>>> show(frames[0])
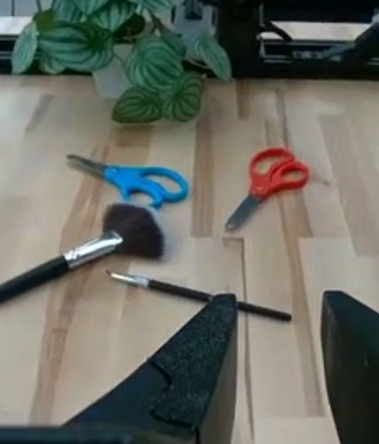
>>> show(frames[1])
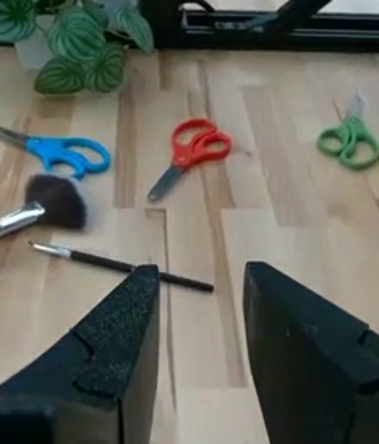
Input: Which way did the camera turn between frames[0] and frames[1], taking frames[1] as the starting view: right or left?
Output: left
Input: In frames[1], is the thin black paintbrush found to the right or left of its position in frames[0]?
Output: left
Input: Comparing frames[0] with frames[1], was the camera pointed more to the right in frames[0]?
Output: no
